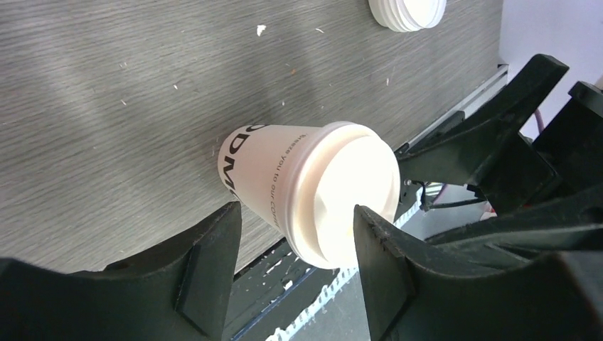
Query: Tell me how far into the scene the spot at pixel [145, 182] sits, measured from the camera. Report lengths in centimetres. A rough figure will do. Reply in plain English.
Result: From the look of it, the spot at pixel [145, 182] is 21cm from the camera.
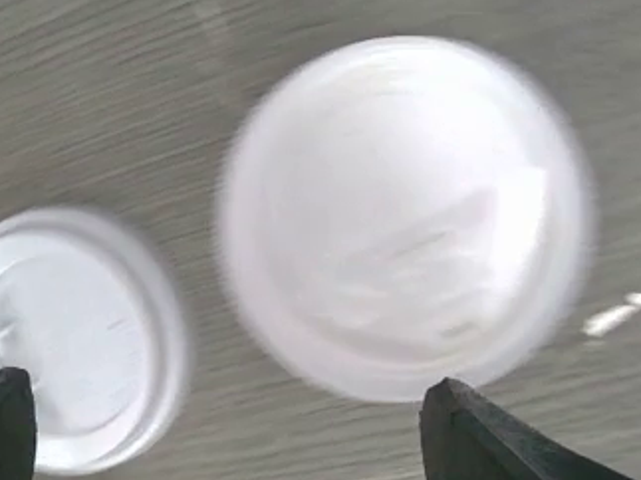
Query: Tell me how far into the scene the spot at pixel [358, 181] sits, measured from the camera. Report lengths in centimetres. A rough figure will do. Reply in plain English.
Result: From the look of it, the spot at pixel [358, 181] is 23cm from the camera.
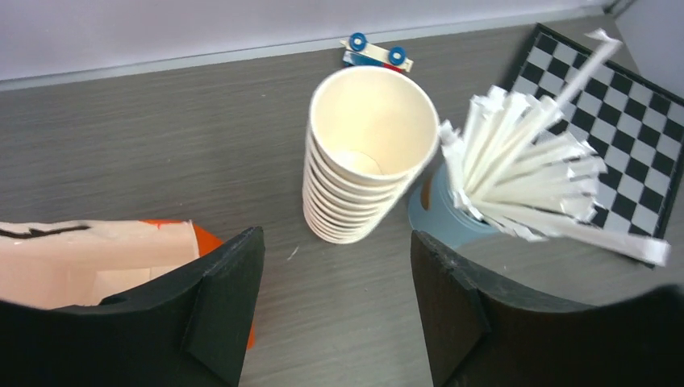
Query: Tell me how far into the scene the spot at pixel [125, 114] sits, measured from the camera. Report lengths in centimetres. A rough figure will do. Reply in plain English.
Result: From the look of it, the spot at pixel [125, 114] is 53cm from the camera.
